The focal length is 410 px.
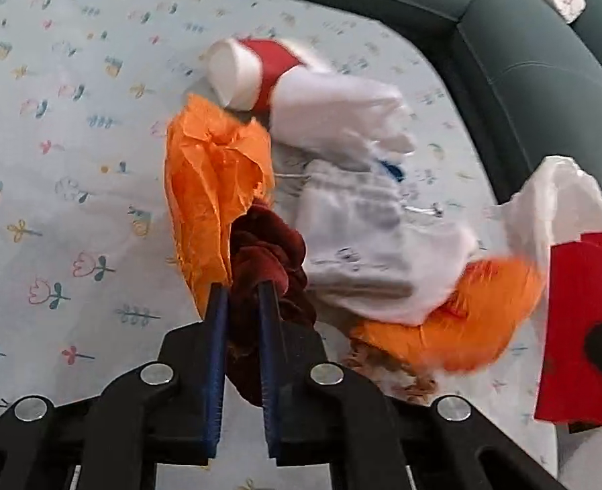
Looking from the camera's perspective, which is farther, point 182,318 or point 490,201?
point 490,201

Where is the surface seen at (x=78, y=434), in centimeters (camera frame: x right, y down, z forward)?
(-3.9, 3.7, 6.3)

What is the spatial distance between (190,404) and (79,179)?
8.06 inches

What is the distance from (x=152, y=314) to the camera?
21.5 cm

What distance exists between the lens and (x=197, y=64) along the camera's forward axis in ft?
1.00

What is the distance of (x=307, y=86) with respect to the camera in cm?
25.6

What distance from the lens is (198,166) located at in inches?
4.92

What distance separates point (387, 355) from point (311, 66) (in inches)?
8.52

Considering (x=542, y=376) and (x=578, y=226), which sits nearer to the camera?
(x=542, y=376)

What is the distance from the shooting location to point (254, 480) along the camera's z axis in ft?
0.65

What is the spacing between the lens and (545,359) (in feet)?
0.58

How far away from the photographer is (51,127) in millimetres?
232

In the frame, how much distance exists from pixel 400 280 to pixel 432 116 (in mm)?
223

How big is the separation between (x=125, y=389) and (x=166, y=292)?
15.8cm

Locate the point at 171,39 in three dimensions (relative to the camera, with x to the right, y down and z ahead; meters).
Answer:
(-0.107, -0.172, 0.307)

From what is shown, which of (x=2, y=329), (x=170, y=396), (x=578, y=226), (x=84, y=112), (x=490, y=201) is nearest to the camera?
(x=170, y=396)

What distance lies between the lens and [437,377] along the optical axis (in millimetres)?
269

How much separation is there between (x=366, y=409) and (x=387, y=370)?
19.1 cm

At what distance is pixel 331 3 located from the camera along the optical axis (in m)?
0.80

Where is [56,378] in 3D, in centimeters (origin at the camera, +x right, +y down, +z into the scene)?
(-12.2, 7.3, 17.9)

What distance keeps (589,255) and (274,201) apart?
19.8 cm

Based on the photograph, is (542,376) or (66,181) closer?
(542,376)

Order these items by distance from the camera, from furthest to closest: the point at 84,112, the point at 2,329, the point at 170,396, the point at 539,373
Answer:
the point at 539,373 > the point at 84,112 > the point at 2,329 > the point at 170,396
